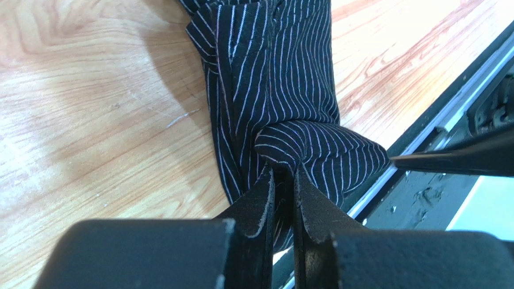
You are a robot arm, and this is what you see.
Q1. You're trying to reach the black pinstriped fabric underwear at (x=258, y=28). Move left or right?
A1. Confirmed: left.

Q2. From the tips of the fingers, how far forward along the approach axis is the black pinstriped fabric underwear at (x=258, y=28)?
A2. Around 5.1 cm forward.

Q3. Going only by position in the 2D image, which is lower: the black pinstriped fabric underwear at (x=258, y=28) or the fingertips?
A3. The fingertips are lower in the 2D image.

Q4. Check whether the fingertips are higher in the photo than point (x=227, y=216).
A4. Yes.

